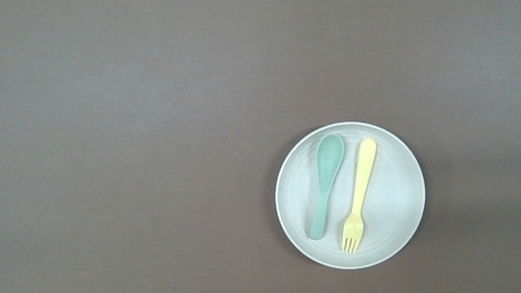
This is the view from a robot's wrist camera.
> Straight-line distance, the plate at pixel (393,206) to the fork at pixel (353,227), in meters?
I get 0.062 meters.
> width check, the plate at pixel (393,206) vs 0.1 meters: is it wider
yes
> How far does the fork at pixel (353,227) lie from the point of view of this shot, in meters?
0.599 meters from the camera.
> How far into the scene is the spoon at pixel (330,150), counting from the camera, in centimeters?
Around 58.8 centimeters.
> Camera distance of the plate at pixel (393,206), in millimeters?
Somewhere near 604 millimeters.
